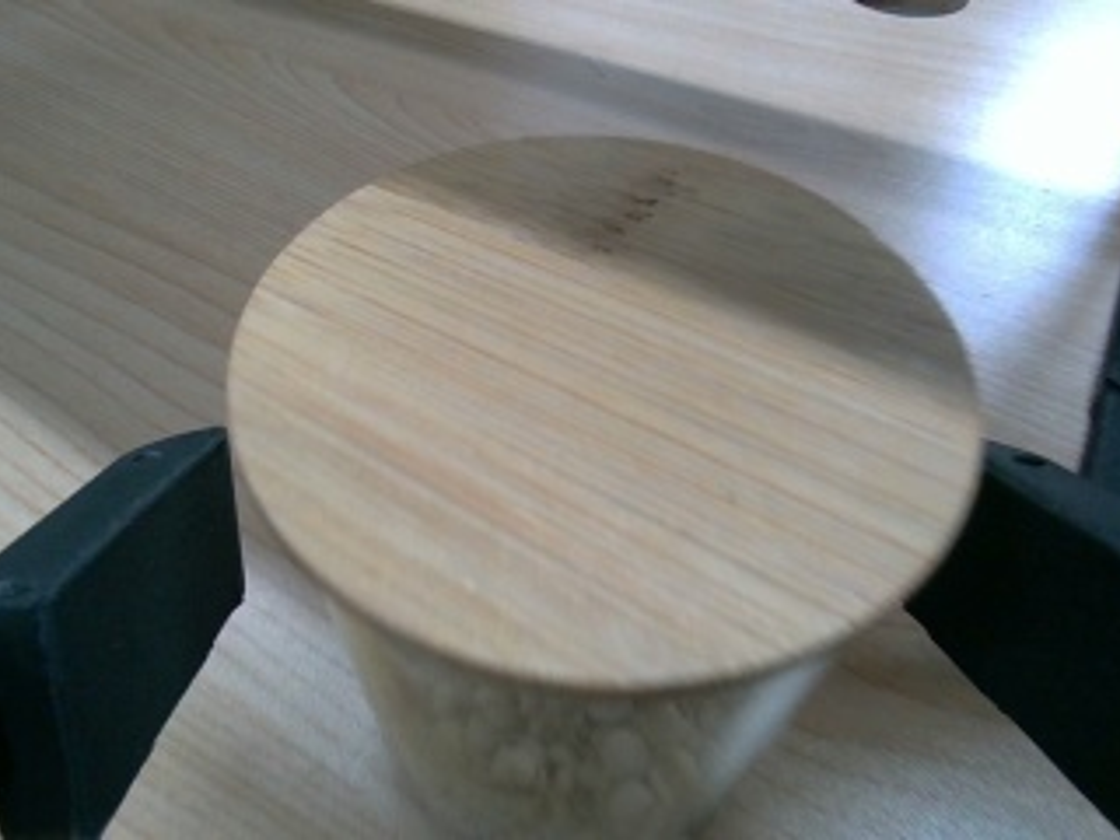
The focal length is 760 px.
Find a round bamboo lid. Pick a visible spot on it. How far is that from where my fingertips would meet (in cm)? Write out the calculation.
Where the fingertips would meet: pixel (562, 463), depth ≈ 11.2 cm
Round bamboo lid: pixel (603, 411), depth ≈ 6.5 cm
Ahead = object depth - fingertip depth = 6.5 - 11.2 = -4.7 cm
Right of the fingertips ≈ 0.0 cm
Down from the fingertips ≈ -0.7 cm
Total distance = √(ahead² + right² + down²) = √((-4.7)² + 0.0² + (-0.7)²) = 4.8 cm
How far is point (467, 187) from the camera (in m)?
0.087
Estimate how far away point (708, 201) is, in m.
0.085
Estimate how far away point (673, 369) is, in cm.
6.8
